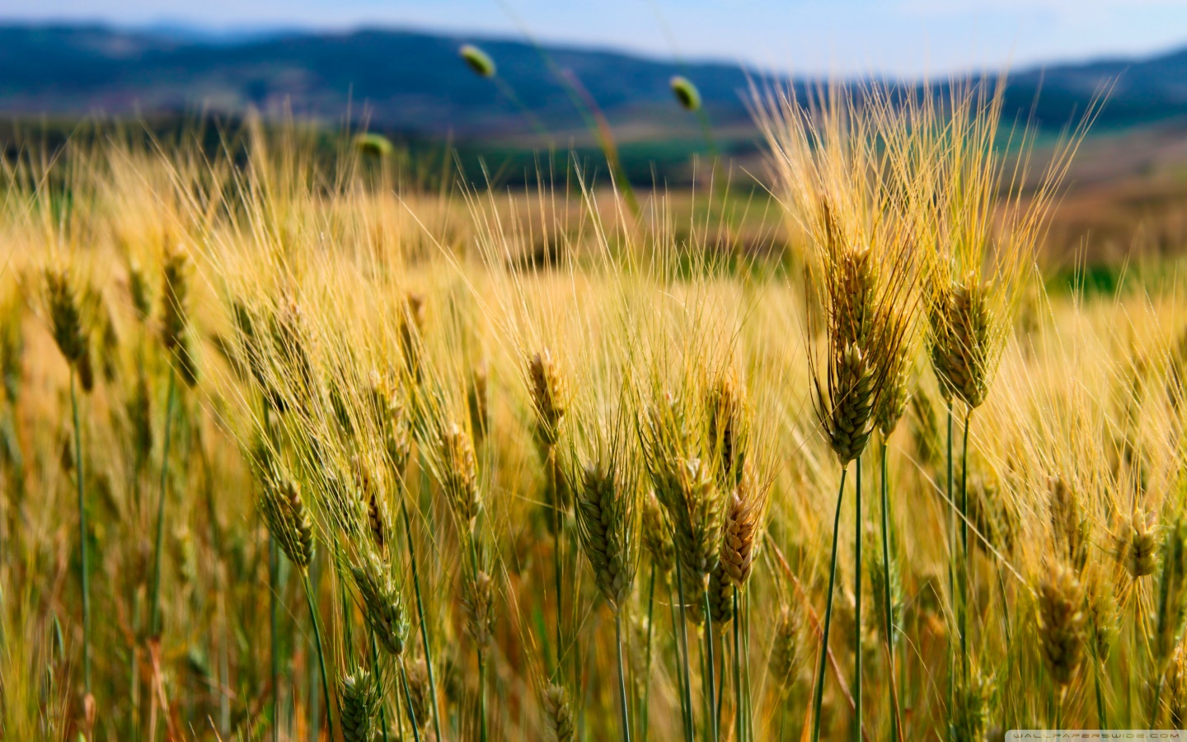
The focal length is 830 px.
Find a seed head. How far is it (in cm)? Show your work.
Position in the image: (608, 528)
Edge pixels: (601, 462), (616, 610)
Apparent size = √((616 - 601)² + (610 - 462)²) = 149 px
Actual size ≈ 6.1 cm
Distance from the camera = focal length · actual size / apparent size = 830 · 6.1 / 149 = 34.0 cm
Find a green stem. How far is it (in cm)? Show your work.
Position in the image: (951, 563)
Edge pixels: (951, 401), (954, 707)
Apparent size = √((954 - 951)² + (707 - 401)²) = 306 px
Actual size ≈ 13.8 cm
Distance from the camera = focal length · actual size / apparent size = 830 · 13.8 / 306 = 37.4 cm
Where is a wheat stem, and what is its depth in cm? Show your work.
Position in the image: (82, 537)
Edge pixels: (72, 368), (89, 693)
Apparent size = √((89 - 72)² + (693 - 368)²) = 325 px
Actual size ≈ 19.2 cm
Distance from the camera = focal length · actual size / apparent size = 830 · 19.2 / 325 = 49.0 cm
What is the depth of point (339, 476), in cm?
34.6
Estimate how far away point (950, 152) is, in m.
0.366
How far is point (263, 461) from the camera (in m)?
0.383
